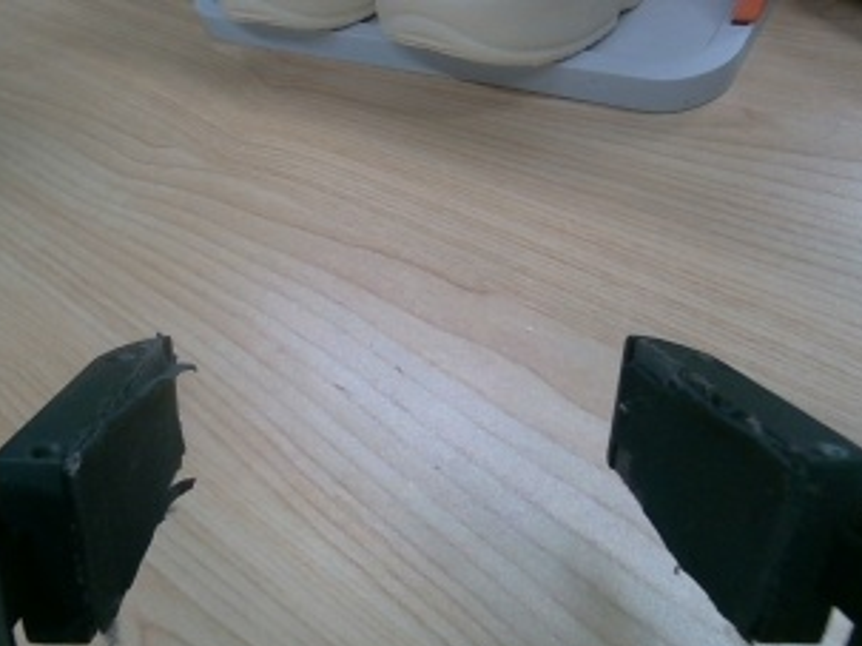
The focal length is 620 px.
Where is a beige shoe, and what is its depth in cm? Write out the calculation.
Location: (490, 32)
Edges: (385, 32), (607, 32)
Span in pixels = 607 - 385 = 222 px
True span ≈ 7.4 cm
Depth = focal length * true span / span in pixels = 620 * 7.4 / 222 = 20.7 cm
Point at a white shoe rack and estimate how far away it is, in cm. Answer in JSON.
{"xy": [664, 64], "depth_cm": 19.4}
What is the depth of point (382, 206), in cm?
21.1
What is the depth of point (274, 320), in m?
0.20
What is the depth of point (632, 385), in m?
0.09
